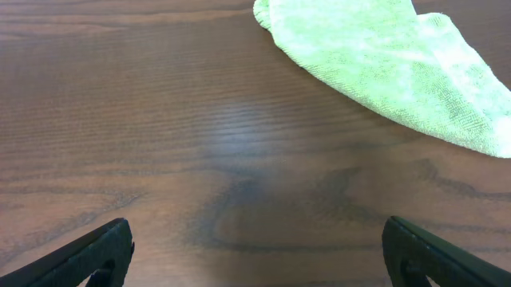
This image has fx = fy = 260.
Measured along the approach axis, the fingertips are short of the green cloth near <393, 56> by 6.3 in.
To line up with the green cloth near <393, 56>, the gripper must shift right.
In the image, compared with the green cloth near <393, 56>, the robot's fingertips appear lower.
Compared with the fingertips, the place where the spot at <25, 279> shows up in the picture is lower.
